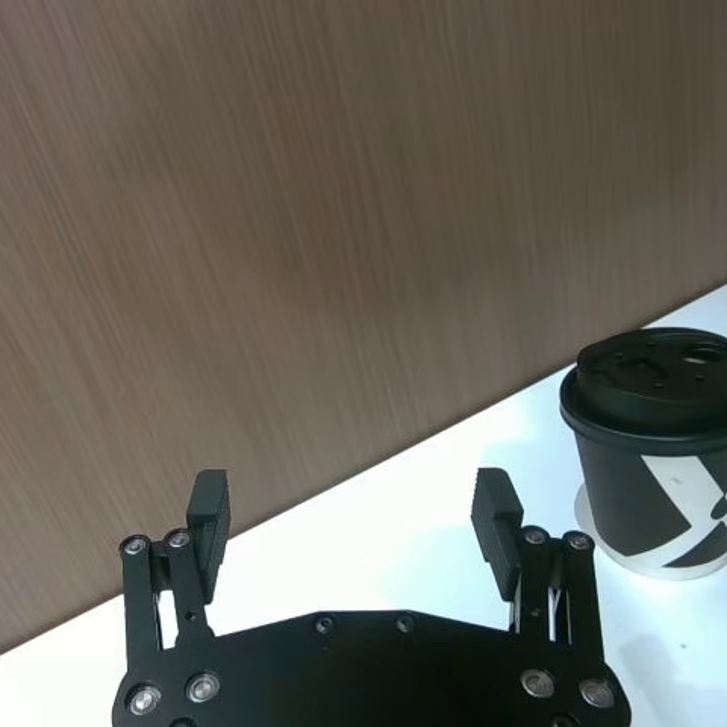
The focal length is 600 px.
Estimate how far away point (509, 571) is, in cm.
15.0
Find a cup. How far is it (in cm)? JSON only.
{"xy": [667, 408], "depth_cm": 25.0}
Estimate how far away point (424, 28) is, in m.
0.370
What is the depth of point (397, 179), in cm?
39.4
